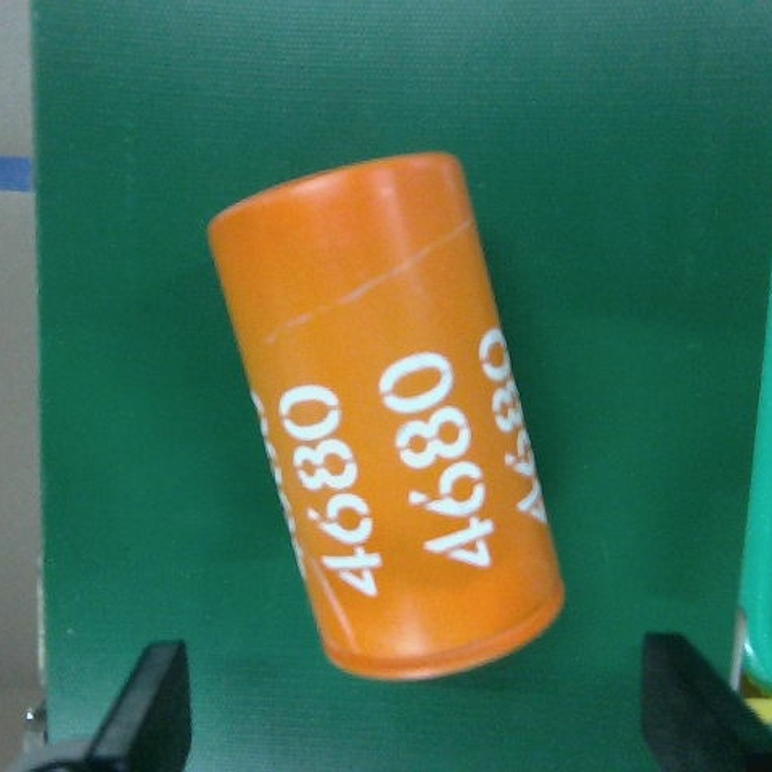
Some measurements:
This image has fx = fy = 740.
Tell me if the orange cylinder would slide into a 3 centimetres opening without touching the sides. No.
Whats the length of the orange cylinder
Answer in cm. Roughly is fine. The overall length of the orange cylinder works out to 8 centimetres.
What distance separates the orange cylinder from the camera, in cm? Roughly is fine. The range from the camera to the orange cylinder is 12 centimetres.
